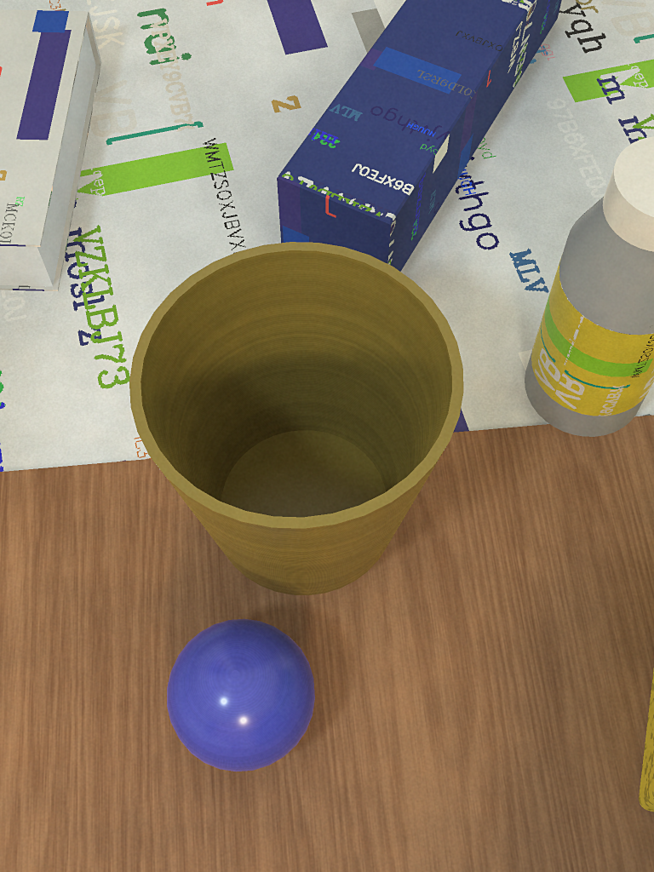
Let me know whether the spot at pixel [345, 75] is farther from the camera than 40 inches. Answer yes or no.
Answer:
no
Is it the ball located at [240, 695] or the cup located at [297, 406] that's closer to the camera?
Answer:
the ball
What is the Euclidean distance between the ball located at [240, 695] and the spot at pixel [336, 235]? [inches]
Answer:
7 inches
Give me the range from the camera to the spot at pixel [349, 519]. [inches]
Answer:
10 inches
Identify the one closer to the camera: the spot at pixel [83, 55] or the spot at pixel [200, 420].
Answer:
the spot at pixel [200, 420]
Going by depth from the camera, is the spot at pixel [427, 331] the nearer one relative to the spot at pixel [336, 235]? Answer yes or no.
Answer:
yes
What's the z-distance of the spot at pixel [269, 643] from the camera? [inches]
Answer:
11 inches
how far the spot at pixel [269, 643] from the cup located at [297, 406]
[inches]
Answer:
4 inches
